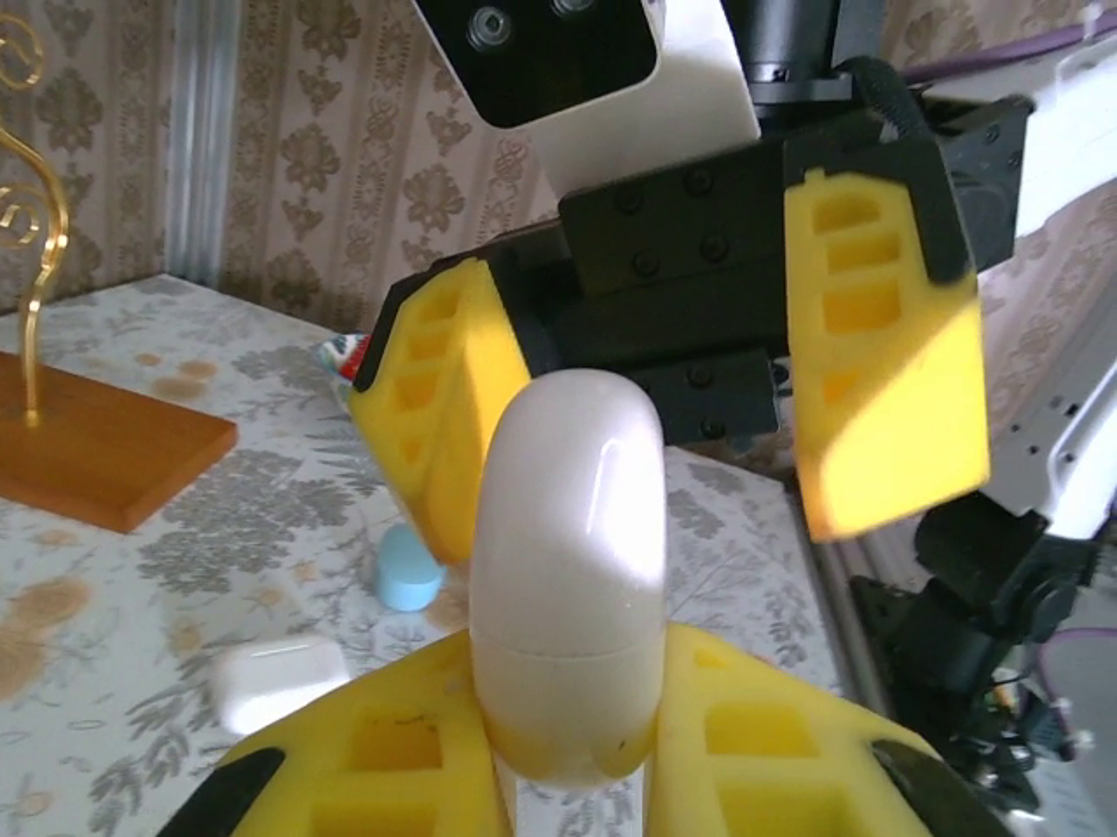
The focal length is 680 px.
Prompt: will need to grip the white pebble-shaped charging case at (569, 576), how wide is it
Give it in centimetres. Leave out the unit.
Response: 1.9

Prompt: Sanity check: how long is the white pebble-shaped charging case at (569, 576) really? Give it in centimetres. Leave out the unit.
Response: 4.2

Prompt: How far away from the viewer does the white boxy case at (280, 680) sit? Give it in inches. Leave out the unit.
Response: 12.0

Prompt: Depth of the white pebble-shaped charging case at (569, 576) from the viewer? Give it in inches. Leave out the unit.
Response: 2.4

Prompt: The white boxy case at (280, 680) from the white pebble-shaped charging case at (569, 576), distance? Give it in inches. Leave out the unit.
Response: 11.6

